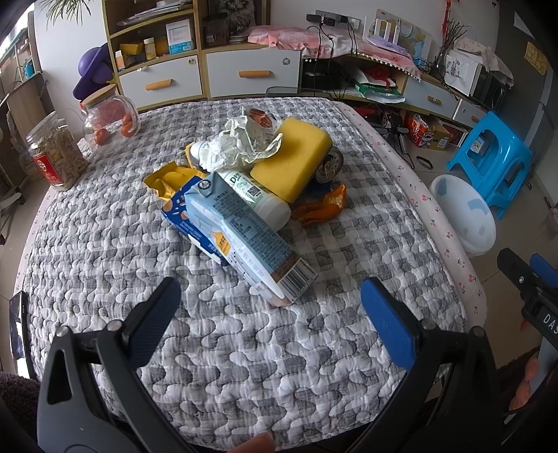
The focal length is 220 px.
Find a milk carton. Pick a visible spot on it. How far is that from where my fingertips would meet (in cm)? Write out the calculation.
Where the fingertips would meet: pixel (269, 275), depth ≈ 13.1 cm
Milk carton: pixel (237, 230), depth ≈ 15.0 cm
Ahead = object depth − fingertip depth = 15.0 − 13.1 = 1.9 cm
Right of the fingertips ≈ -2.2 cm
Down from the fingertips ≈ -2.7 cm
Total distance = √(ahead² + right² + down²) = √(1.9² + (-2.2)² + (-2.7)²) = 4.0 cm
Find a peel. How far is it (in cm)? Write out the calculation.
Location: (324, 207)
Edges: (318, 201), (328, 220)
Size in the image = √((328 − 318)² + (220 − 201)²) = 21 px
Physical size ≈ 2.5 cm
Distance = focal length × physical size ÷ size in the image = 220 × 2.5 ÷ 21 = 26.2 cm
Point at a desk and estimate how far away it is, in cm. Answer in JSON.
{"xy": [244, 366], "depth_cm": 15.0}
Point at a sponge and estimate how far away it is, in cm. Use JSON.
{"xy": [296, 156], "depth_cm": 21.3}
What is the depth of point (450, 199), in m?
0.365
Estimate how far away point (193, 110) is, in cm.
41.3
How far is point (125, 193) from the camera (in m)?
0.265
